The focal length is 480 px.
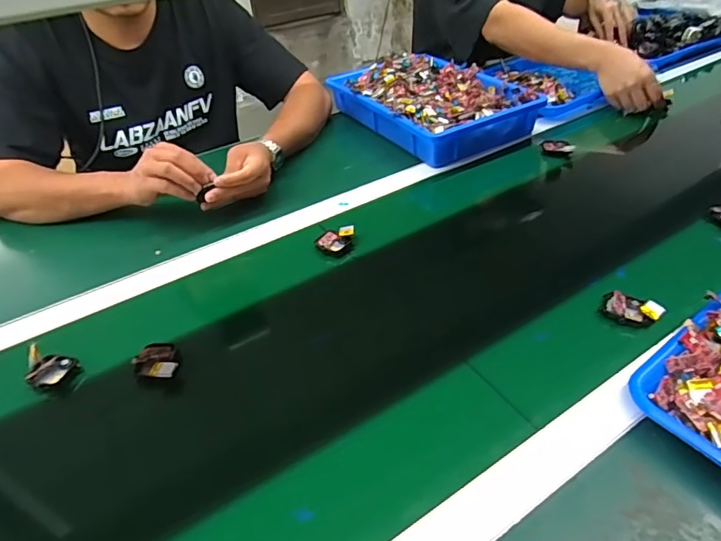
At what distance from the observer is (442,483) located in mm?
385

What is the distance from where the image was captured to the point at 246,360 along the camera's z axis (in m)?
0.976

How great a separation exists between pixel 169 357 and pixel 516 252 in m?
1.802

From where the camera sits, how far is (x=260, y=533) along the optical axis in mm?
363

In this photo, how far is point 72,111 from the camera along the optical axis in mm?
792

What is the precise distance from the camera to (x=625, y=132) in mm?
888

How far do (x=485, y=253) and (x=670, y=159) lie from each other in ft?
2.626

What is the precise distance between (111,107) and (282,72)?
312mm

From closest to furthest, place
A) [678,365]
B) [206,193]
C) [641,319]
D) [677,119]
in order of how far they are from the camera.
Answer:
[678,365] → [641,319] → [206,193] → [677,119]

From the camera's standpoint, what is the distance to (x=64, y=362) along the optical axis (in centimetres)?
50.3

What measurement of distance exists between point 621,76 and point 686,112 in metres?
0.911

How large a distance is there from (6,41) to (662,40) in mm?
1259

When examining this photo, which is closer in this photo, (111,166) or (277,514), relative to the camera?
(277,514)

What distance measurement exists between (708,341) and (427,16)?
1017mm

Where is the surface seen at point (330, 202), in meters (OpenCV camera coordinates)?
(-0.044, -0.100, 0.708)

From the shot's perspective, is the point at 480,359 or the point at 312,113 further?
the point at 312,113

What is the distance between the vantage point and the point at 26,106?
0.744 meters

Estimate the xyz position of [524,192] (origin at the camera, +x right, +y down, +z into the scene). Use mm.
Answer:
(476, -228, 1385)

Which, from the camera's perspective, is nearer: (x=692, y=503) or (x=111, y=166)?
(x=692, y=503)

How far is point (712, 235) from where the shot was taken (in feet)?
2.000

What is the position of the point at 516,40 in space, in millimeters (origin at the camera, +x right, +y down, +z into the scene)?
(312, -461, 953)

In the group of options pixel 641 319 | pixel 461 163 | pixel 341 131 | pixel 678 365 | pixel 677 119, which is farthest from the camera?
pixel 677 119

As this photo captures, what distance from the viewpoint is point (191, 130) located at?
0.927m
